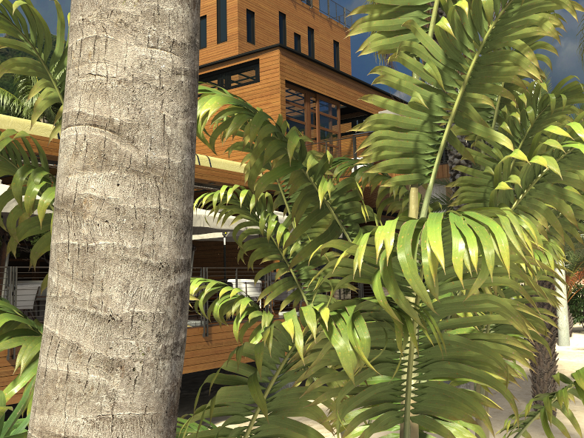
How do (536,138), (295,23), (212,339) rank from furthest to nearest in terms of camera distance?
(295,23) → (212,339) → (536,138)

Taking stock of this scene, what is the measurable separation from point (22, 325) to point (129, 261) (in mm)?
2277

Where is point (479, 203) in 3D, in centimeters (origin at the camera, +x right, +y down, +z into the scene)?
(160, -13, 564)

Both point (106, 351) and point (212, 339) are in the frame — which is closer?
point (106, 351)

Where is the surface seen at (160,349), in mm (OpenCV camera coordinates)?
(-355, 354, 1778)

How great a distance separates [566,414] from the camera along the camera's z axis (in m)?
5.42

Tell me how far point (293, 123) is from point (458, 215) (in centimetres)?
1646

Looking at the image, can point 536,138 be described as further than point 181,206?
Yes

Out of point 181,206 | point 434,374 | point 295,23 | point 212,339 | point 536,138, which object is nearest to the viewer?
point 181,206

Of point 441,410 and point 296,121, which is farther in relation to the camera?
point 296,121

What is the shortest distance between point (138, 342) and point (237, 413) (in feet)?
4.71

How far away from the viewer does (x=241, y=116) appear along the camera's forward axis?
3125 mm

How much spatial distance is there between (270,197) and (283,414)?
2.20 metres

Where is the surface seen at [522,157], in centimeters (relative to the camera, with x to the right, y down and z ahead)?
(107, -28, 306)

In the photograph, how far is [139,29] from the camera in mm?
1804

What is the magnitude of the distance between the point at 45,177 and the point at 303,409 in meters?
1.69

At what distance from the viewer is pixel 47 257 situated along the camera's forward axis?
1965 centimetres

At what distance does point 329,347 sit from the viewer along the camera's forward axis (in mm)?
2788

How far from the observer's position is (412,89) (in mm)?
3378

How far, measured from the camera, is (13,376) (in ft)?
26.8

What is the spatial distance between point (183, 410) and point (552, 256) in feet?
32.0

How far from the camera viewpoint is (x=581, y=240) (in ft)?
19.3

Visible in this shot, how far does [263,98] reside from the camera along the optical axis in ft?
58.7
